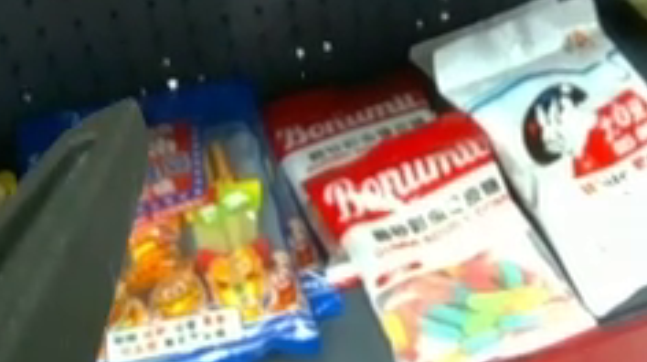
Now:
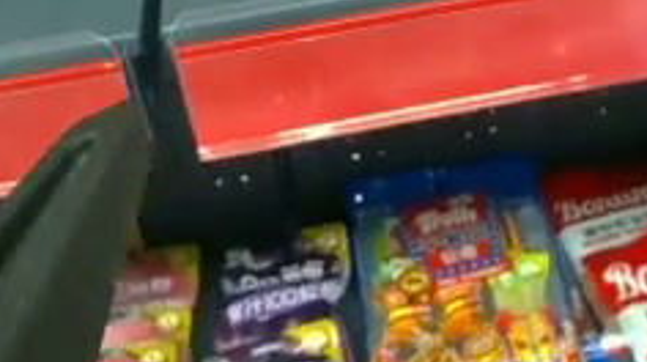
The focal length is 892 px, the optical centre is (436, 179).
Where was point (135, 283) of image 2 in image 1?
out of view
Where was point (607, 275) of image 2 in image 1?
[327, 195]
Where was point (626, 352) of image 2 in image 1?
[357, 282]
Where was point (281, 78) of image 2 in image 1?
out of view
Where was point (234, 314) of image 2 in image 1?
out of view
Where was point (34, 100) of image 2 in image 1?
out of view
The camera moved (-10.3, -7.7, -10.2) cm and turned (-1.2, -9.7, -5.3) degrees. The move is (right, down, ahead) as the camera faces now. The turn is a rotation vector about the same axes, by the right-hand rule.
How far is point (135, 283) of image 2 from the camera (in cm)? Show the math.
Same point in image 1: out of view, so can't triangulate
Depth by eye ≈ 73.1 cm
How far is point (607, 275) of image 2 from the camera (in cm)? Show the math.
Same point in image 1: (327, 195)
Lens distortion: small
With the camera's turn undone = (327, 195) rotated by (1.2, 9.7, 5.3) degrees = (478, 173)
Shift in x = 478 - 607 = -129 px
Pixels from centre = 478 - 436 = 42 px
Depth = (focal length · move right - pixels from centre · move ahead) / shift = (892 · (-10.3) - 42 · (-10.2)) / (-129) = (-9187.6 - (-428.4)) / (-129) = -8759.2 / (-129) = 67.9 cm
